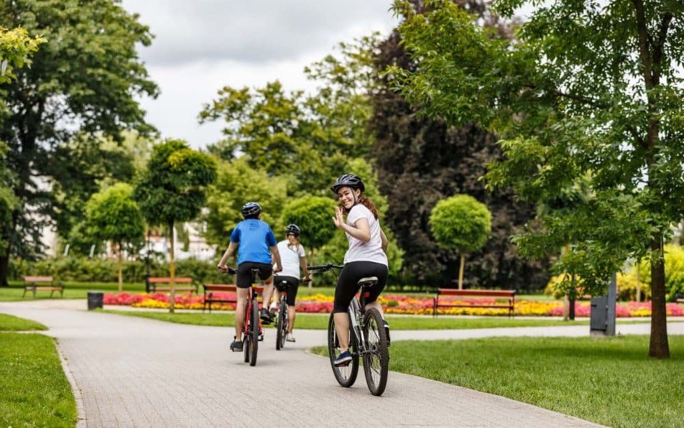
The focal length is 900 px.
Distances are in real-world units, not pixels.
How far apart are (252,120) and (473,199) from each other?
2008 centimetres

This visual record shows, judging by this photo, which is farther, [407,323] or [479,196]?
[479,196]

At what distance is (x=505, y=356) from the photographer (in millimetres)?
12719

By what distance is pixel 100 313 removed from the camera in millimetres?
24625

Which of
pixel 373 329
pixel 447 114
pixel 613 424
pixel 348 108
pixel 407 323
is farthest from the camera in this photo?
pixel 348 108

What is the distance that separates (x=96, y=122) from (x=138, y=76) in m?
3.70

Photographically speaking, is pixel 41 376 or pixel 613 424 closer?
pixel 613 424

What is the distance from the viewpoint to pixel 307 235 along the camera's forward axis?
36.7 metres

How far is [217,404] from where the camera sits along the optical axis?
7523 millimetres

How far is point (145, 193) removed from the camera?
24.5 metres

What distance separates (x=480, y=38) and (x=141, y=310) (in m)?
15.9

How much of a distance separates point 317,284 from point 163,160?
86.7ft

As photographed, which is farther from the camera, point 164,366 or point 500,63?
point 500,63

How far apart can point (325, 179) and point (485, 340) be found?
3401 centimetres

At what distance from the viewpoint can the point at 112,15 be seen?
43.5 meters

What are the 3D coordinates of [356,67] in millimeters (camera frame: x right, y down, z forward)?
(843, -8569, 52938)

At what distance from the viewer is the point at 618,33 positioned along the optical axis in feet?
43.5

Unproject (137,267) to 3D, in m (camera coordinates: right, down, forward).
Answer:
(-12.19, 3.17, 53.88)

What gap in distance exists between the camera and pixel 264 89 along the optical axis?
5328 centimetres

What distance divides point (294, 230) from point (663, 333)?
554cm

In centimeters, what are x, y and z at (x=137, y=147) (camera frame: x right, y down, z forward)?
(-1676, -544, 7381)

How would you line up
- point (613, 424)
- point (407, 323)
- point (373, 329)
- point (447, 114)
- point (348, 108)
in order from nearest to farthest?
point (613, 424), point (373, 329), point (447, 114), point (407, 323), point (348, 108)

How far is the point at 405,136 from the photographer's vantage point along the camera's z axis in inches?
1694
